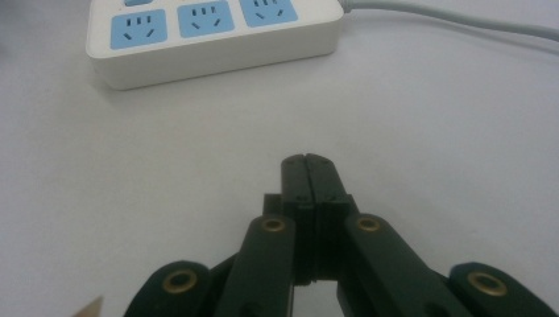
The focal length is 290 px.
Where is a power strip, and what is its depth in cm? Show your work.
Location: (161, 41)
Edges: (87, 44), (335, 44)
Span in pixels = 335 - 87 = 248 px
True span: about 16.1 cm
Depth = focal length * true span / span in pixels = 290 * 16.1 / 248 = 18.8 cm
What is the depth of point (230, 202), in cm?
15.5
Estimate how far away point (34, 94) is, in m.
0.19
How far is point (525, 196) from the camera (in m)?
0.16
